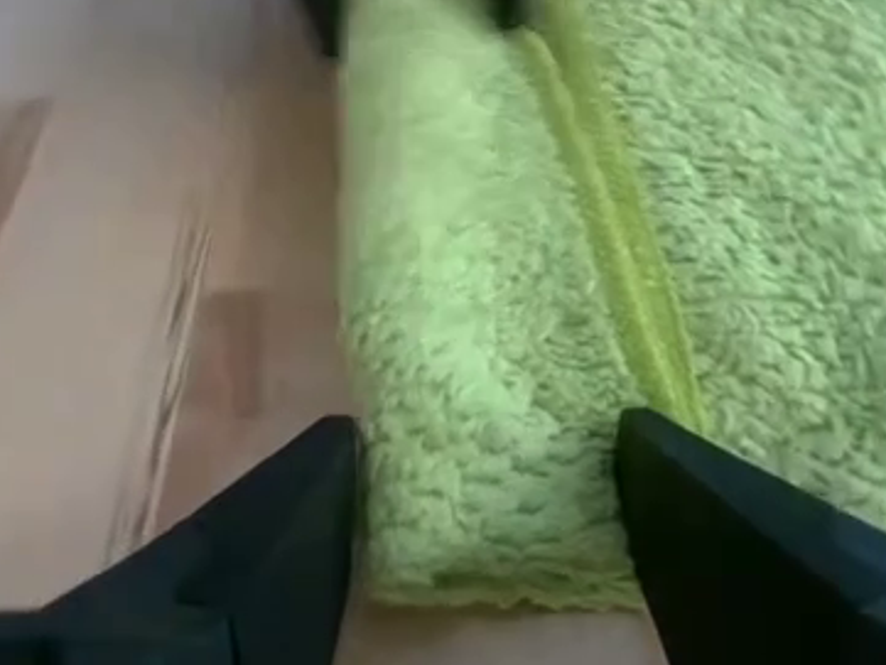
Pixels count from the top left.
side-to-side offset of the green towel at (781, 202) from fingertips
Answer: right: 4.8 cm
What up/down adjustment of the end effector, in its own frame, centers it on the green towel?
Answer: up: 2.7 cm
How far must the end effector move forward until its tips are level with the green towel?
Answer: 3.0 cm
